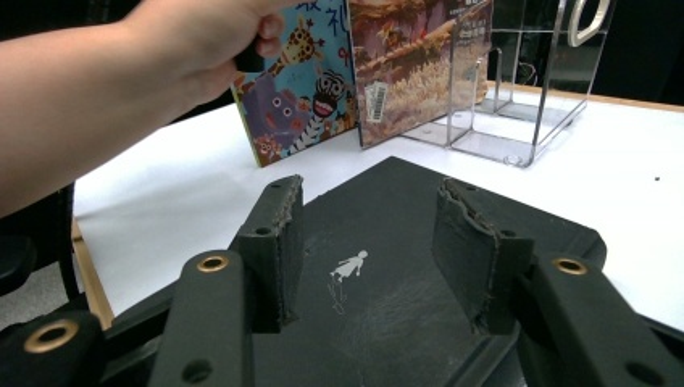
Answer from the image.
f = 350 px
Of the surface at [157, 42] and the matte black notebook at pixel [387, 297], the camera is closer to the matte black notebook at pixel [387, 297].
In terms of distance to the camera, between the surface at [429, 370] and the surface at [592, 315] the larger belongs to the surface at [429, 370].
The camera's distance to the surface at [113, 247] comes out to 286 mm.
In the depth comparison of the surface at [297, 139] and the surface at [42, 160], the closer one is the surface at [42, 160].
In camera coordinates, the surface at [186, 176] has a depth of 378 mm.
The direct distance between the surface at [157, 42] and the matte black notebook at pixel [387, 297] works out to 210 mm.
From the surface at [592, 315] to the surface at [186, 176] it is 386 mm.
The Euclidean distance from the surface at [113, 247] to the surface at [42, 160] measures 100 mm.
